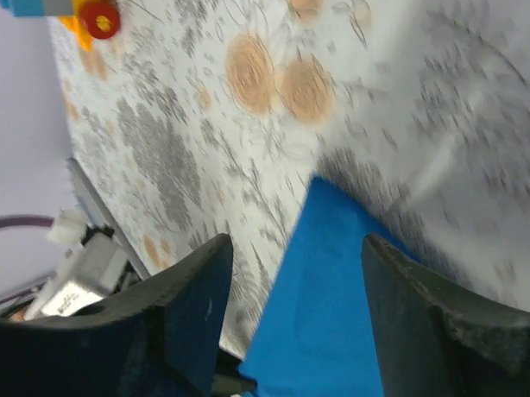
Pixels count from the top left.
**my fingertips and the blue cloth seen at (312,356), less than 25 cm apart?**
yes

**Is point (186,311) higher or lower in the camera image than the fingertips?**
lower

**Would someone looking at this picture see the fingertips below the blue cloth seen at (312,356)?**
no

